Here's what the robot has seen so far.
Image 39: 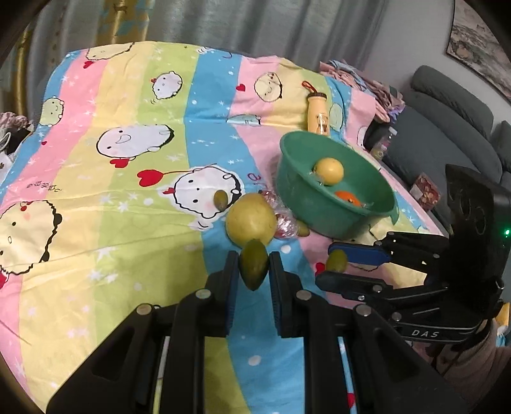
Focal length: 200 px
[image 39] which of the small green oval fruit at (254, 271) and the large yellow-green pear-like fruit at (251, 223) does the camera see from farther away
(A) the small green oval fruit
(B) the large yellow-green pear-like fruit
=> (B) the large yellow-green pear-like fruit
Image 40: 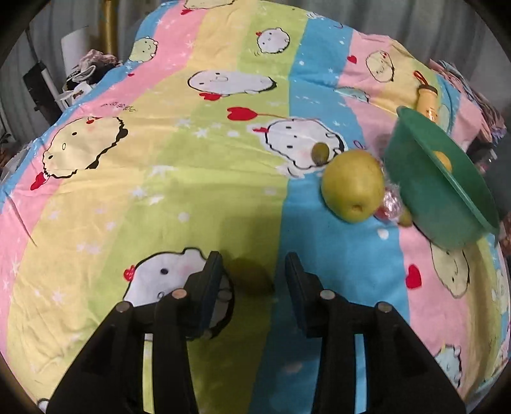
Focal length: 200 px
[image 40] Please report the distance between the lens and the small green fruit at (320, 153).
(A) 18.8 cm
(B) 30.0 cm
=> (A) 18.8 cm
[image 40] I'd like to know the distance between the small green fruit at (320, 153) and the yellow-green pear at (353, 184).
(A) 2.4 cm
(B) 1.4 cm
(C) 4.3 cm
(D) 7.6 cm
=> (D) 7.6 cm
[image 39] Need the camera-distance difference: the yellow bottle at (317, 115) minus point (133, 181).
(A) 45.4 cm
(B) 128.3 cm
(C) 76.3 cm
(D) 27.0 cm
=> (D) 27.0 cm
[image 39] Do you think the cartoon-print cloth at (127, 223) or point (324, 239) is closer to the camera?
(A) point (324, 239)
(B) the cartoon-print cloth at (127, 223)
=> (B) the cartoon-print cloth at (127, 223)
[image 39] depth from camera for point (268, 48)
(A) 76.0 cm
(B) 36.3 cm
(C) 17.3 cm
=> (A) 76.0 cm
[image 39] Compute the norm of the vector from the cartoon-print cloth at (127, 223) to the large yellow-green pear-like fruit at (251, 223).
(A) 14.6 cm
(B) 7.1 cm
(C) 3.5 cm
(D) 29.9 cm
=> (A) 14.6 cm
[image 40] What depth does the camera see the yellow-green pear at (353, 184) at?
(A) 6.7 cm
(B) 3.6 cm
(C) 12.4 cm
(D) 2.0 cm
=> (C) 12.4 cm
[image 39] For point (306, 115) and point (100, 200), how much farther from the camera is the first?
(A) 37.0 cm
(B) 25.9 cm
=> (A) 37.0 cm
